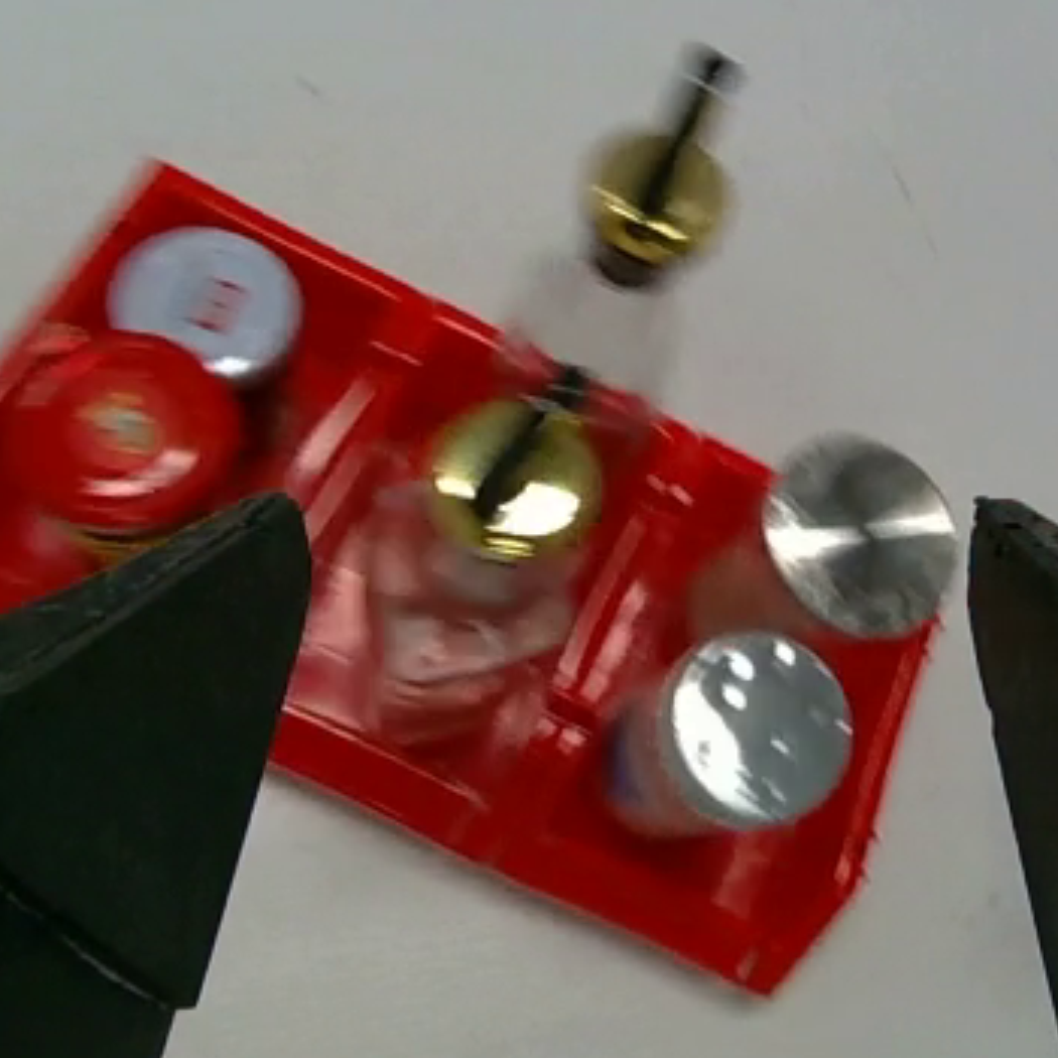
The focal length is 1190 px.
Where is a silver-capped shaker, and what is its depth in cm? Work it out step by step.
Position in the image: (201, 294)
Edges: (128, 258), (295, 337)
Size in pixels = √((295 − 128)² + (337 − 258)²) = 185 px
True size ≈ 6.5 cm
Distance = focal length × true size / size in pixels = 1190 × 6.5 / 185 = 41.8 cm
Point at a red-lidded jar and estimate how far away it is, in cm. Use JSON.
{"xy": [125, 430], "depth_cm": 36.3}
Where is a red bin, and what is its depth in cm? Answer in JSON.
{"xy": [726, 923], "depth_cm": 44.9}
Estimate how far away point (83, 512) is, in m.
0.352
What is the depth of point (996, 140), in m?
0.688
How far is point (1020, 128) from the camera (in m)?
0.698
